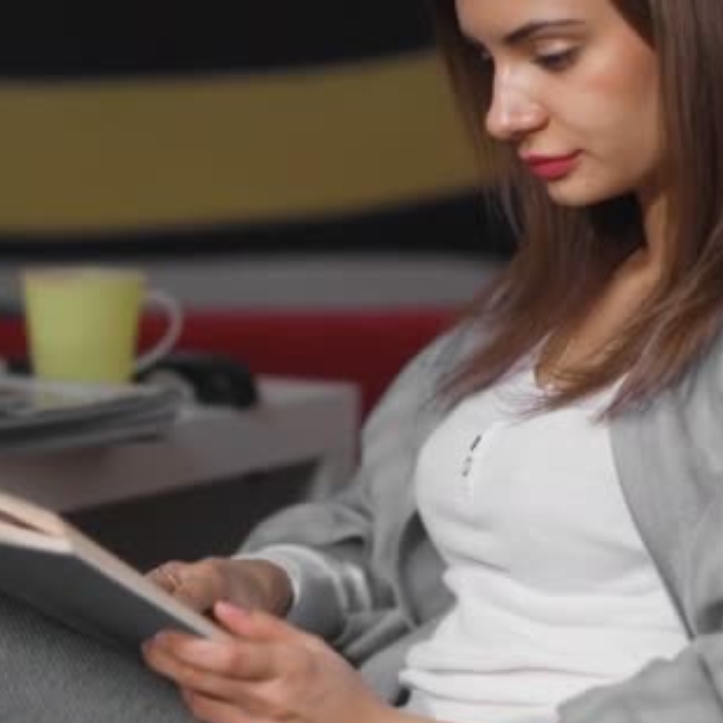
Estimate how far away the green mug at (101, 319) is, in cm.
314.0
